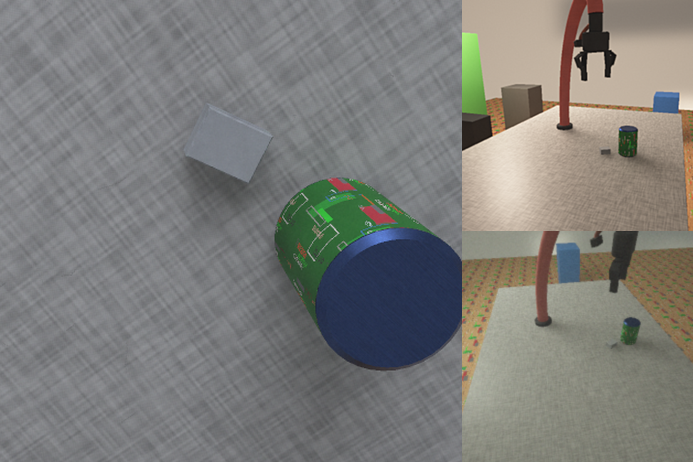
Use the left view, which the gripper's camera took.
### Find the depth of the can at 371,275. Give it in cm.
The depth is 34.5cm.

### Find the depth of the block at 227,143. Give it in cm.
The depth is 40.7cm.

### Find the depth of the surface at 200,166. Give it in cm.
The depth is 43.1cm.

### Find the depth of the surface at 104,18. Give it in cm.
The depth is 39.7cm.

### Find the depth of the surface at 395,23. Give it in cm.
The depth is 42.1cm.

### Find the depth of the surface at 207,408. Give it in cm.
The depth is 48.2cm.

